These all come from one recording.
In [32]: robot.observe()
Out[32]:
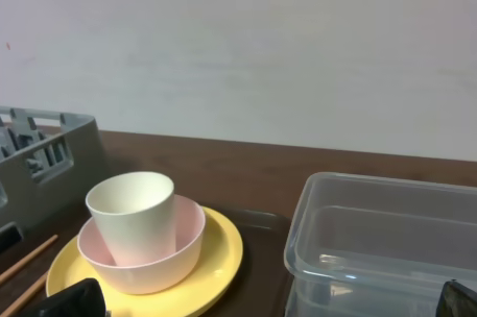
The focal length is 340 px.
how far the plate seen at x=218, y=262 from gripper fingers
Around 258 millimetres.

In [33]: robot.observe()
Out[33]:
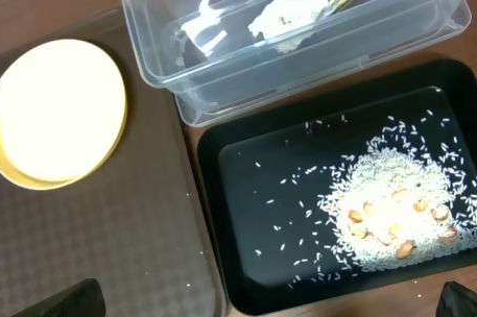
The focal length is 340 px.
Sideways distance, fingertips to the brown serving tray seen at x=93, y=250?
Left 194 millimetres.

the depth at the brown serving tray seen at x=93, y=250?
Around 376 millimetres.

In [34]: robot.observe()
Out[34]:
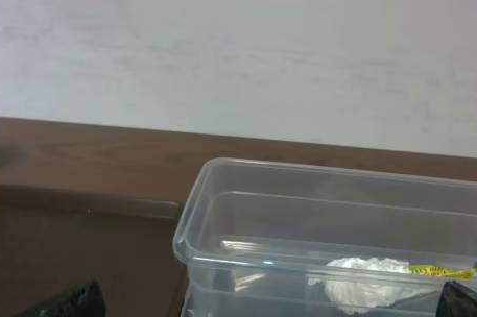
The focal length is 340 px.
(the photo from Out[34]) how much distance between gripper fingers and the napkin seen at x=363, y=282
Around 123 millimetres.

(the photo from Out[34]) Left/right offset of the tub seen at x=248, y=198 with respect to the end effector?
Left 18 millimetres.

